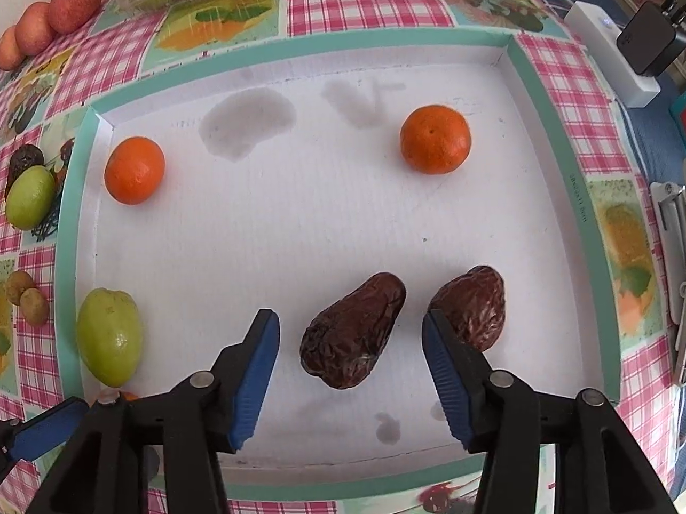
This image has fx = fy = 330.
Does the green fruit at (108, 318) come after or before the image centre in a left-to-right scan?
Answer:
before
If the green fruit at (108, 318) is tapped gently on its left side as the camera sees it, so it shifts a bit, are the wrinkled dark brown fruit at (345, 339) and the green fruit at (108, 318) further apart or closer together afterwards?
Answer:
closer together
